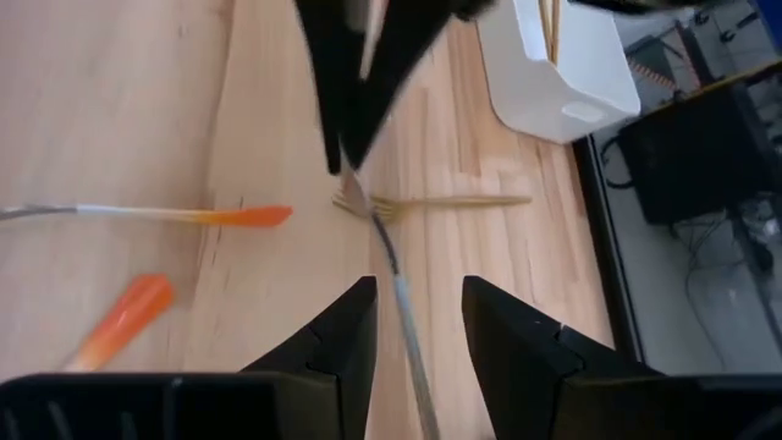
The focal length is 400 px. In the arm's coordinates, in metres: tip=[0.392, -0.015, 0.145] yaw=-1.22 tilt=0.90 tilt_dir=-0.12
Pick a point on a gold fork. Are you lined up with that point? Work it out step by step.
Gold fork: pixel (442, 203)
Going straight down, the gripper lands at: (276, 345)
Gap right in the picture ≈ 0.126 m
Gap up in the picture ≈ 0.122 m
Picture right, in the arm's axes = (cos(yaw), sin(yaw)) = (cos(-1.22), sin(-1.22)) = (0.344, -0.939)
Picture up, in the arm's axes = (-sin(yaw), cos(yaw)) = (0.939, 0.344)
Move = gap right × picture right + gap up × picture up = 0.126 × (0.344, -0.939) + 0.122 × (0.939, 0.344) = (0.158, -0.076) m
Target = tip + move = (0.392, -0.015) + (0.158, -0.076) = (0.550, -0.091) m
Distance to move = √(0.158² + (-0.076)²) = 0.175 m
Lined up (within 0.02 m)? 0.175 ≥ 0.02, so no
